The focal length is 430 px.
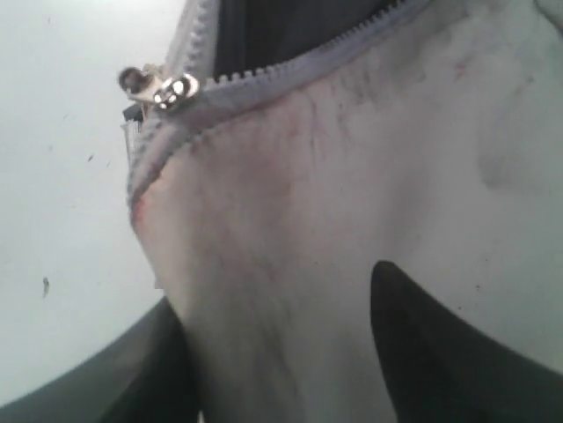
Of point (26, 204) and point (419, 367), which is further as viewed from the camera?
point (26, 204)

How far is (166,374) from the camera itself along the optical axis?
0.267 ft

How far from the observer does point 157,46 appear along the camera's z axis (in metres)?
0.30

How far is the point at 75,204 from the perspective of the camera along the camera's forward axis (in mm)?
284

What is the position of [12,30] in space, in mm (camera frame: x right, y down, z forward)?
(-212, -128, 346)

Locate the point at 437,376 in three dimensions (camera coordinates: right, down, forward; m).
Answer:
(0.026, 0.031, 0.073)

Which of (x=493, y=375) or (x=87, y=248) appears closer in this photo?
(x=493, y=375)

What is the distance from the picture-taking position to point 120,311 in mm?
255

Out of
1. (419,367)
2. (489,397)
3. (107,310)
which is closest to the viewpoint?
(489,397)

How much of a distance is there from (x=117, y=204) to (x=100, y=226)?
1.8 centimetres

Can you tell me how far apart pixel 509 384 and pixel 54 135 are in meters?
0.32

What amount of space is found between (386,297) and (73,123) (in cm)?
27.3

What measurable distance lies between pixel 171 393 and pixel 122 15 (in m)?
0.31

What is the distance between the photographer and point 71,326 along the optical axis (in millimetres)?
260

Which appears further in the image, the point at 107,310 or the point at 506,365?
the point at 107,310

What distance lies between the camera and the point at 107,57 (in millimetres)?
313

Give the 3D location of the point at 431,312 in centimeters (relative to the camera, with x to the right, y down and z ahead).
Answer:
(3.1, 2.5, 8.9)

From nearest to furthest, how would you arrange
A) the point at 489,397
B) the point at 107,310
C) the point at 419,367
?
the point at 489,397, the point at 419,367, the point at 107,310

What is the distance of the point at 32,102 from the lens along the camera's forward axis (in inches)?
12.55

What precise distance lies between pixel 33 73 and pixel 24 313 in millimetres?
175

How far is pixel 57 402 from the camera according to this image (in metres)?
0.06

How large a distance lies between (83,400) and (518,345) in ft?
0.64

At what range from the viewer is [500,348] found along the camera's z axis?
0.243 feet
